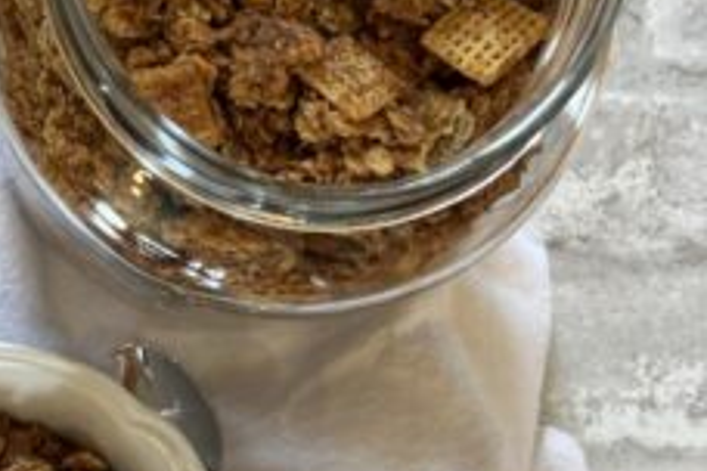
Input: Tell me the distance from the camera to the chex cereal piece near [485, 35]. I need it in millimeters.
Output: 544
Input: Estimate depth: the white cloth napkin. I need it in millimeters.
Output: 654
Input: Pixel [677, 450] closer than 1000 mm to the lens?
Output: Yep
